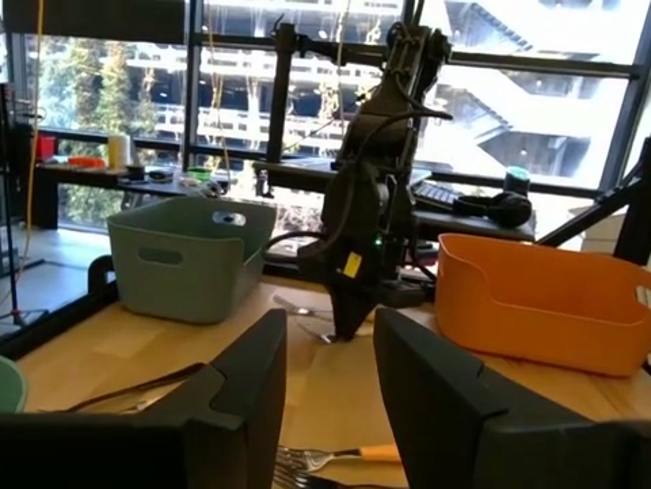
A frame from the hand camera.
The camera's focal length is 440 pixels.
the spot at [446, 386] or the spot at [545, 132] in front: spot at [446, 386]
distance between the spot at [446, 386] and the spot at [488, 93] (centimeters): 324
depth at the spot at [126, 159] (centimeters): 219
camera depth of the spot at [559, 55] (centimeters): 287
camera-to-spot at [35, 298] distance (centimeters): 240
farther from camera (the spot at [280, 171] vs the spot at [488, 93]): spot at [488, 93]
